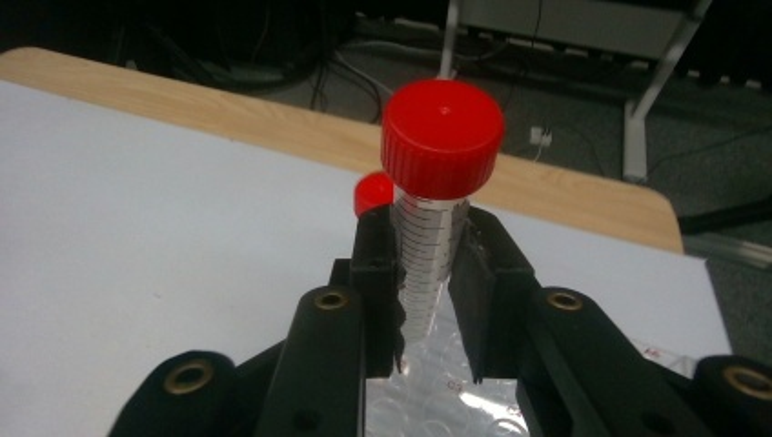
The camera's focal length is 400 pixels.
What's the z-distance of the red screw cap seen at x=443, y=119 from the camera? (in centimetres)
Estimated at 5.6 cm.

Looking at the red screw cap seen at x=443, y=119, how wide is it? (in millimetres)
About 17 mm, judging by the image.

